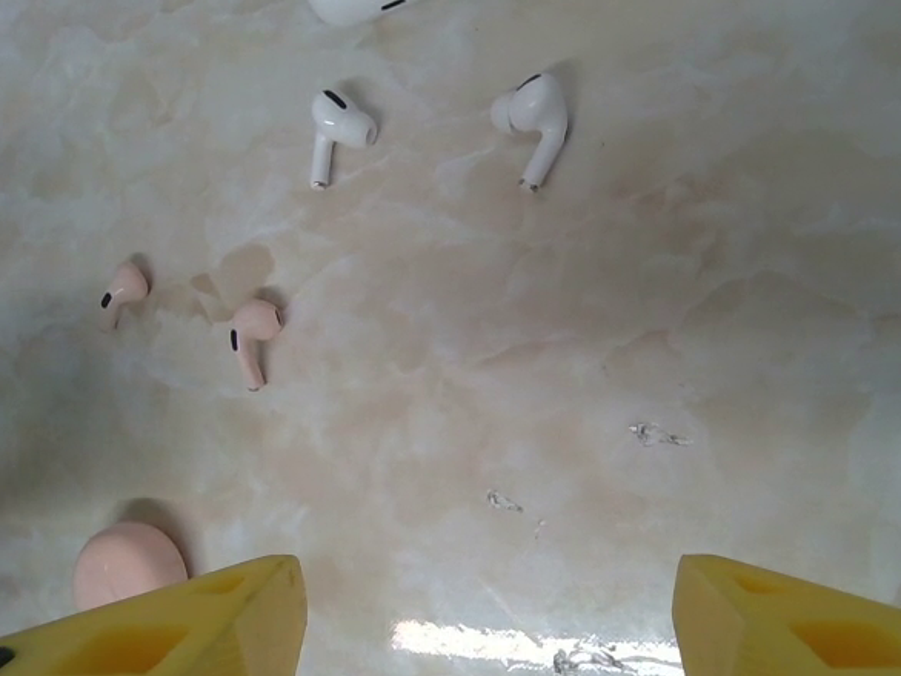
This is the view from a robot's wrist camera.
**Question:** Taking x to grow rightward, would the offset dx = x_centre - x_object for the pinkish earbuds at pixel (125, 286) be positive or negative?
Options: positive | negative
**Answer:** positive

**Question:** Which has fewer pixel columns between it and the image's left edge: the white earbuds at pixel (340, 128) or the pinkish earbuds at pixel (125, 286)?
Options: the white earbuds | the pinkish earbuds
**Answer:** the pinkish earbuds

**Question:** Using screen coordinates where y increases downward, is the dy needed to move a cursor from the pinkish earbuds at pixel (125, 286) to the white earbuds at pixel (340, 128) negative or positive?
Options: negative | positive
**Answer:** negative

